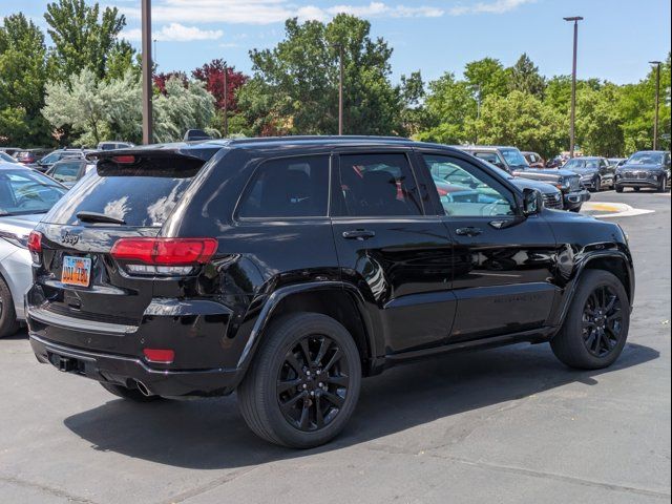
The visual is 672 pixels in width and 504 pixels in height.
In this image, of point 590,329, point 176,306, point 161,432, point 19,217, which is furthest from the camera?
point 19,217

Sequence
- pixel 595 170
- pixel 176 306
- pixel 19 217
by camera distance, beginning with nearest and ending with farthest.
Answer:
1. pixel 176 306
2. pixel 19 217
3. pixel 595 170

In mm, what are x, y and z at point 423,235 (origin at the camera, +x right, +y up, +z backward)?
(571, 106, -5570)

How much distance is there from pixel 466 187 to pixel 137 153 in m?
2.82

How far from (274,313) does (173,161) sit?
42.2 inches

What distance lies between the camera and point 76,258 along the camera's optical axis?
502cm

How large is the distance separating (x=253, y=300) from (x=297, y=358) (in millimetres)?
507

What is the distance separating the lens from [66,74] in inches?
2372

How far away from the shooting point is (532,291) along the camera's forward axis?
20.2 feet

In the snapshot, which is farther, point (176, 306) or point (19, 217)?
point (19, 217)

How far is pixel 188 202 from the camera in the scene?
4715 millimetres

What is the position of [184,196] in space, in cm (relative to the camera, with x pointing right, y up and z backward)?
(-84, 31, -476)

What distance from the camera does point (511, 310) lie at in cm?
606

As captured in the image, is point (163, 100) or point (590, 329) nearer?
point (590, 329)

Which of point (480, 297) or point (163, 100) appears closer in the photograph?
point (480, 297)

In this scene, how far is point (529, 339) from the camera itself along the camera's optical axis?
6.30 m

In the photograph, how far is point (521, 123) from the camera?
65188 millimetres

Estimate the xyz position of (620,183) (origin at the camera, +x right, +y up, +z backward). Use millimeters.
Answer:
(12894, 3122, -38844)

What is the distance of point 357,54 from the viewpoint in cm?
7419

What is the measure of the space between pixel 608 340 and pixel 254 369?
10.8ft

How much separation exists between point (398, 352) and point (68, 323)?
6.63 feet

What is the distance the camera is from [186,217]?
15.3ft

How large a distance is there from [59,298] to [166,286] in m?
0.96
